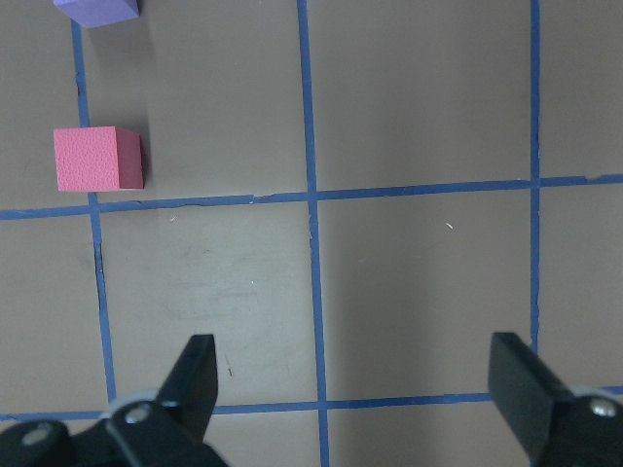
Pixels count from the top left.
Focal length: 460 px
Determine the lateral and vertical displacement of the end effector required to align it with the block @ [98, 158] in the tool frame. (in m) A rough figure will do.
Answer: The alignment correction needed for the block @ [98, 158] in the gripper's own frame is 0.23 metres to the left and 0.05 metres up.
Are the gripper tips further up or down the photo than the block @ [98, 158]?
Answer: In the photo, the gripper tips appear further down.
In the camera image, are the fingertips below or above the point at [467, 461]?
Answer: In the camera image, the fingertips are above the point at [467, 461].
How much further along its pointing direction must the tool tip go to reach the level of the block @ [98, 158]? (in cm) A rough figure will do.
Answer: Moving straight along its axis, the tool tip reaches the level of the block @ [98, 158] after 28 centimetres.
